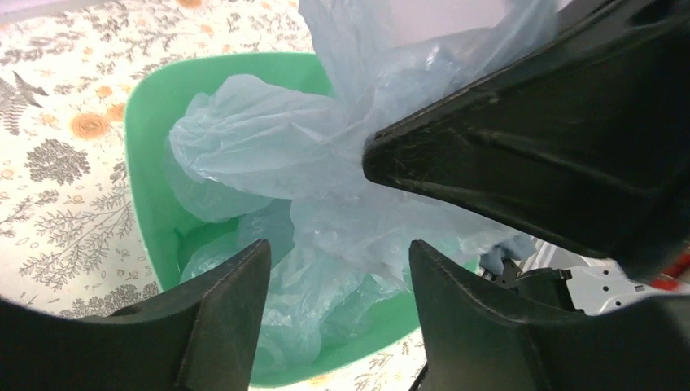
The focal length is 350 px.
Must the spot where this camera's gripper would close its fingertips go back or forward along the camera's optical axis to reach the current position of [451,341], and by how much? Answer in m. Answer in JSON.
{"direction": "back", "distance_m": 0.056}

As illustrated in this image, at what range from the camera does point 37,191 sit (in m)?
0.381

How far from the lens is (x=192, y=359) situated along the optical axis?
7.2 cm

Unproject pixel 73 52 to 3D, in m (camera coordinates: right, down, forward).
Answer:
(-0.366, -0.197, 0.464)

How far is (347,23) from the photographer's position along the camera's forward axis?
12.0cm

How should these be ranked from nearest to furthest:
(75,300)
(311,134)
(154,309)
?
(154,309) < (311,134) < (75,300)

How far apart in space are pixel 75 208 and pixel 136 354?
431 millimetres

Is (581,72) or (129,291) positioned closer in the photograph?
(581,72)

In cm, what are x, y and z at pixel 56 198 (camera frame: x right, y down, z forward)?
(-32.3, -0.1, 38.5)

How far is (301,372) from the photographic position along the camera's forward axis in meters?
0.169

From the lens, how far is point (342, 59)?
12.8 centimetres

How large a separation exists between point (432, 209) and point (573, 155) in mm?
56

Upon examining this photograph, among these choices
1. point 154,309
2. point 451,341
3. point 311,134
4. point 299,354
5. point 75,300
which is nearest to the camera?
point 154,309

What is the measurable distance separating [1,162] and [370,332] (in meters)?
0.448

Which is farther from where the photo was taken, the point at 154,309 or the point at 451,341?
the point at 451,341

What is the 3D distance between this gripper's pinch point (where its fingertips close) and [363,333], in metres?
0.071

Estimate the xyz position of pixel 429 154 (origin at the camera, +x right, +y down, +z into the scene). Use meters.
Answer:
(0.025, -0.014, 0.105)

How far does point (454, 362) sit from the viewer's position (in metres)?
0.092

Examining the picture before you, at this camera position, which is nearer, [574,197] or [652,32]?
[652,32]

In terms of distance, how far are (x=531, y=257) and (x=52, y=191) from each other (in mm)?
696

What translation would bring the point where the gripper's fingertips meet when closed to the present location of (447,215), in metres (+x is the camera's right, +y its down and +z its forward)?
(0.042, -0.012, -0.011)

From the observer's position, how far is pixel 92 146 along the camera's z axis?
423 mm

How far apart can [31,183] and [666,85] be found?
0.518 m

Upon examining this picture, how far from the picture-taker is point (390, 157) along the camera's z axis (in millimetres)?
109

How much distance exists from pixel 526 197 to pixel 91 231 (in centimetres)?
44.0

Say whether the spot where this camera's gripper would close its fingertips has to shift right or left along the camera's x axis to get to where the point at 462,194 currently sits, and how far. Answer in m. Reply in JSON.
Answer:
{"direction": "right", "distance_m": 0.038}

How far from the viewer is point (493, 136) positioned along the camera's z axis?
9.7 cm
